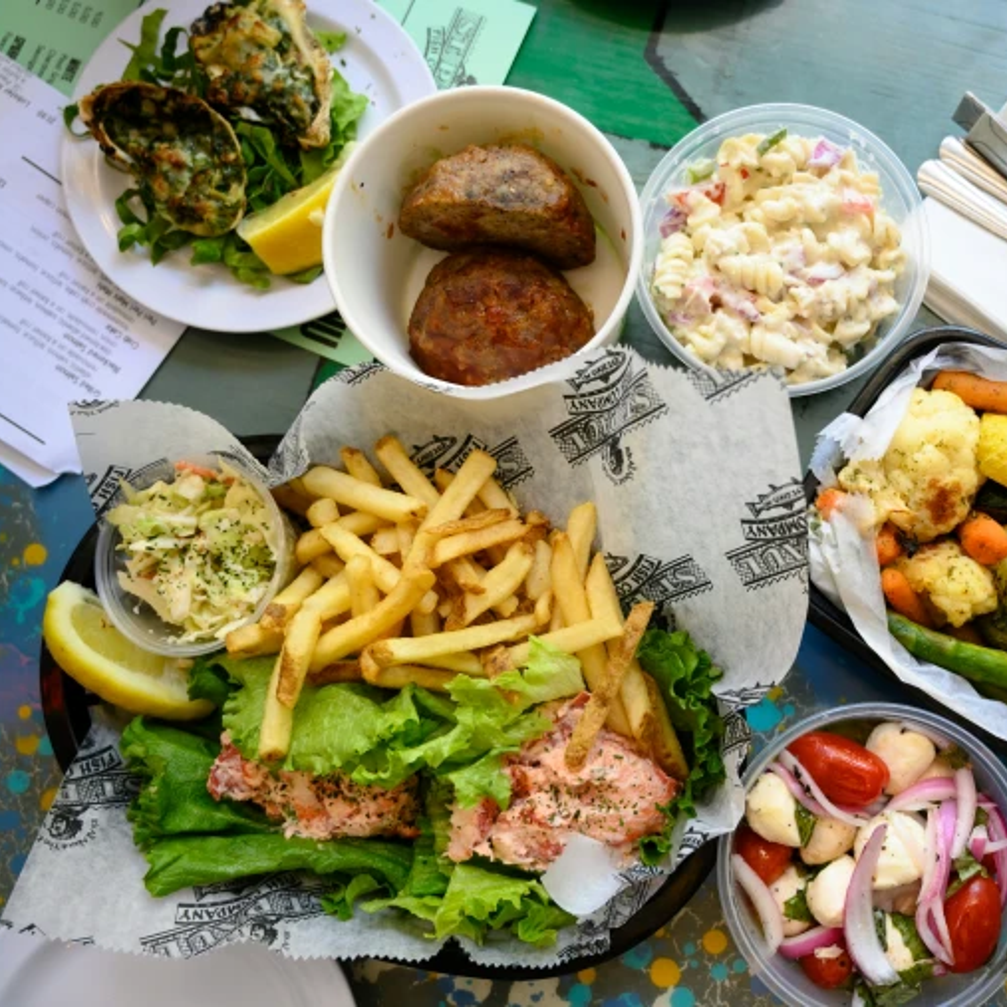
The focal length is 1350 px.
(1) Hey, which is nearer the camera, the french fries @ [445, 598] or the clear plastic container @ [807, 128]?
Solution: The french fries.
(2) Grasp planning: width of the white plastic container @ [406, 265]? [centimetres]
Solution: Around 12.1 centimetres.
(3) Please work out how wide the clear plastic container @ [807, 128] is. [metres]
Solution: Around 0.123 metres.
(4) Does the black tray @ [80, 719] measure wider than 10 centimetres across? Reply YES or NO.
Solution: YES.
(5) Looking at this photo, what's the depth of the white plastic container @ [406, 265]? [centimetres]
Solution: Around 55.0 centimetres.
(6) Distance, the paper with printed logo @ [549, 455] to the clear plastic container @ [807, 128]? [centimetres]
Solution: Around 19.4 centimetres.
